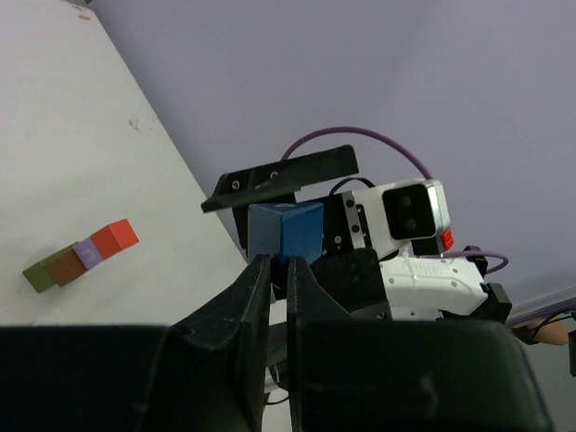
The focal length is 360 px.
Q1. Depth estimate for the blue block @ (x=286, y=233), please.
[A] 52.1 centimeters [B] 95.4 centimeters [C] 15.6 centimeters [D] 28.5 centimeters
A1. [C] 15.6 centimeters

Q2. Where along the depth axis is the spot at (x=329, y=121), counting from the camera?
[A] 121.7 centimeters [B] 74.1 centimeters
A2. [B] 74.1 centimeters

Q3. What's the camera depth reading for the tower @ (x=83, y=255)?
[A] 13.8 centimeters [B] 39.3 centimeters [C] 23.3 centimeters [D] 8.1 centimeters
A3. [B] 39.3 centimeters

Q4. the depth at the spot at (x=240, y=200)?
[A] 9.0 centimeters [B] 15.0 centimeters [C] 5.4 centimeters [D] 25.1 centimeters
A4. [D] 25.1 centimeters

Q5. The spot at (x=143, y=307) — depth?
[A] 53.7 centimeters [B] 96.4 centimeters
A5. [A] 53.7 centimeters

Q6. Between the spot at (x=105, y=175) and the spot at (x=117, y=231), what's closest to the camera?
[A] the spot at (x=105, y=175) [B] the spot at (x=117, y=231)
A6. [B] the spot at (x=117, y=231)

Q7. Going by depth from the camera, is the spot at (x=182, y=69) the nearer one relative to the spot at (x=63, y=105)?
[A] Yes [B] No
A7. [B] No

